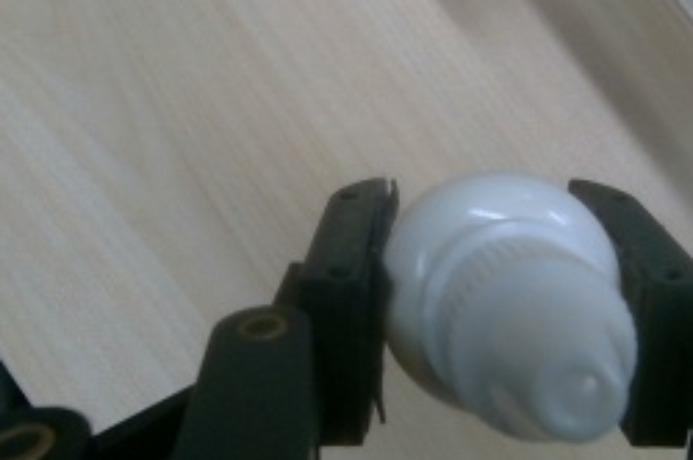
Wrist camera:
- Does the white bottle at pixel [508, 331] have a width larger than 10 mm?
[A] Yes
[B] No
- A
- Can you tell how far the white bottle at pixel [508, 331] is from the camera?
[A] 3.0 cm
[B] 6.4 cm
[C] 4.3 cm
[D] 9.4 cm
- B
